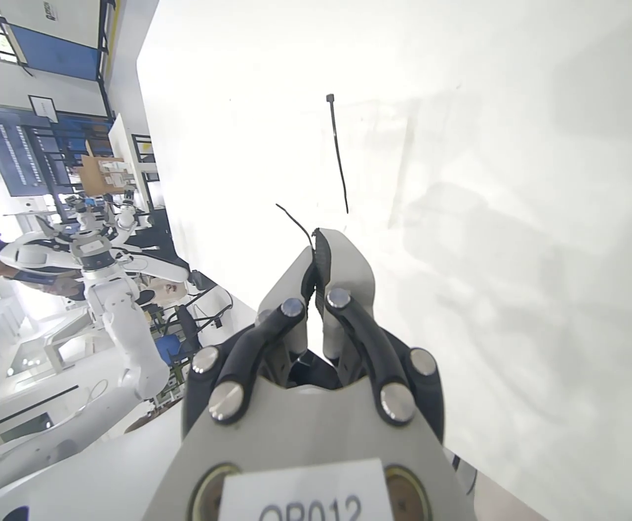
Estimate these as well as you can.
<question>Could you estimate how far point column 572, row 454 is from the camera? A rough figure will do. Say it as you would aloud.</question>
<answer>Fourteen centimetres.</answer>
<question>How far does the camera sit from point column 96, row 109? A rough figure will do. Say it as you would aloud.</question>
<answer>Three hundred sixty-six centimetres.</answer>
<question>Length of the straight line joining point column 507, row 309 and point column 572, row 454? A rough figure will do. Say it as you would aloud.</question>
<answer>Ten centimetres.</answer>
